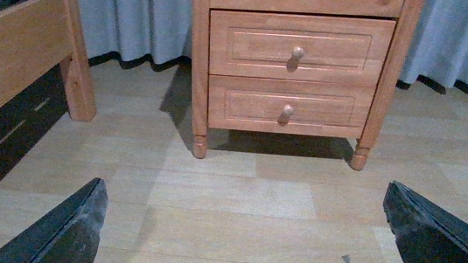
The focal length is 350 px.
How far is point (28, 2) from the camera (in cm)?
72.3
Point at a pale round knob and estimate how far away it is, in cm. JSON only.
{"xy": [297, 53], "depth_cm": 71.6}
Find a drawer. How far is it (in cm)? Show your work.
Pixel: (254, 44)
Edge pixels: (210, 41), (386, 53)
Apparent size = √((386 − 210)² + (53 − 41)²) = 176 px
Real size ≈ 36.1 cm
Depth = focal length × real size ÷ apparent size = 350 × 36.1 ÷ 176 = 71.8 cm
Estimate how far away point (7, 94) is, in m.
0.66
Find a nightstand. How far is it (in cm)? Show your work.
Pixel: (303, 28)
Edge pixels: (192, 46), (402, 62)
Apparent size = √((402 − 192)² + (62 − 46)²) = 211 px
Real size ≈ 43.3 cm
Depth = focal length × real size ÷ apparent size = 350 × 43.3 ÷ 211 = 71.8 cm
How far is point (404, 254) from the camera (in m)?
0.09
